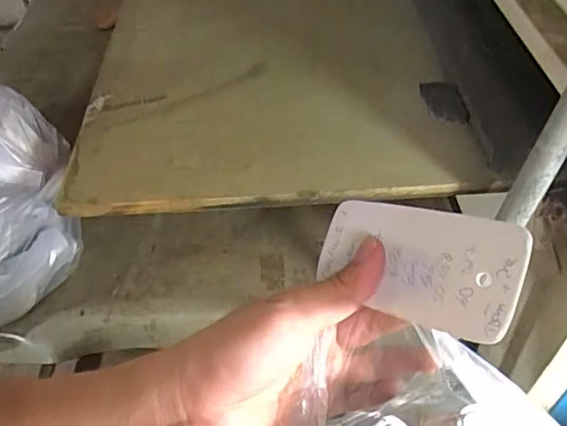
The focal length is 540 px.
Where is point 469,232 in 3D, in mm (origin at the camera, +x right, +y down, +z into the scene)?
(81, 9, 243)

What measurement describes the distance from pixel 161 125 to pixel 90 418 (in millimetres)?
423

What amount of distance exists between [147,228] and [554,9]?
63.0 centimetres

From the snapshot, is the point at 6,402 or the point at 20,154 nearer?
the point at 6,402

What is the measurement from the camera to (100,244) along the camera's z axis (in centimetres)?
86.2

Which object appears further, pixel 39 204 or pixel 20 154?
pixel 39 204

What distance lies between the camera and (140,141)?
637 millimetres

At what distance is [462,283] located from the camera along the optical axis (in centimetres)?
23.9

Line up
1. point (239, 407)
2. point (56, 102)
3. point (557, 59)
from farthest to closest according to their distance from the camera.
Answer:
point (56, 102), point (557, 59), point (239, 407)

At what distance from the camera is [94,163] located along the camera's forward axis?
618 millimetres

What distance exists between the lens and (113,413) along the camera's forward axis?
0.276 m

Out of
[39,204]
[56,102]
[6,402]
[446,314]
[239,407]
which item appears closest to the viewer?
[446,314]

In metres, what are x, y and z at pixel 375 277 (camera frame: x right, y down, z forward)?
(0.044, 0.031, 0.265)

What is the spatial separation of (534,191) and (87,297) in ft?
1.952

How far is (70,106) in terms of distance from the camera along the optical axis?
118.7 cm

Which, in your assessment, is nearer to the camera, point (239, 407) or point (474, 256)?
point (474, 256)

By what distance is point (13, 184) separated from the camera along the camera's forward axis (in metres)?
0.655

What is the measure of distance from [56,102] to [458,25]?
87.6cm

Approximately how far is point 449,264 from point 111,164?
0.463 metres

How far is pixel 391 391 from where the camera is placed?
0.317 metres

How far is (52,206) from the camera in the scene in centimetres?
81.9

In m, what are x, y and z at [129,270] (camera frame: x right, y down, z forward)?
(-0.234, 0.087, 0.810)

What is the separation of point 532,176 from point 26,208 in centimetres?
64.4
